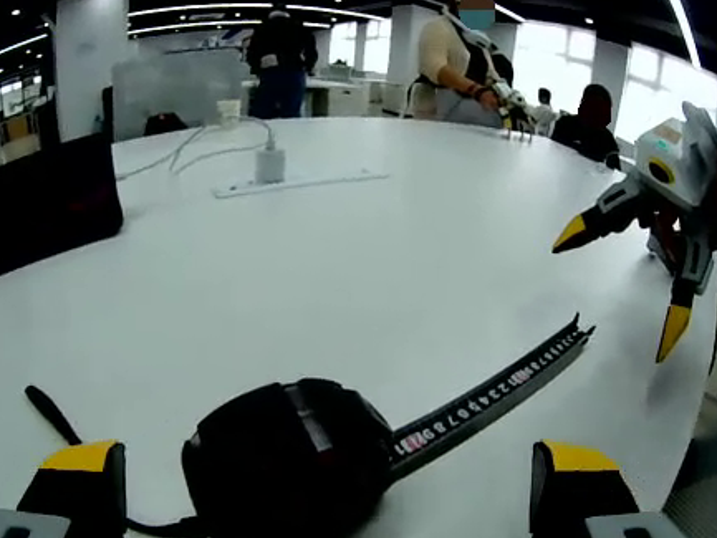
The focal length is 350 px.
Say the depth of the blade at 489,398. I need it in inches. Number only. 8.2
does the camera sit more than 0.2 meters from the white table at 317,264 yes
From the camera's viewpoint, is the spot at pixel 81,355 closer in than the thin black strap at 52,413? no
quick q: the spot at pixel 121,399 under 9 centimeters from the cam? no
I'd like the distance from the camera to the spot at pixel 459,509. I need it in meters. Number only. 0.159
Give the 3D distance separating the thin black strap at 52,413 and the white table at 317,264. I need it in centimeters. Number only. 27.7
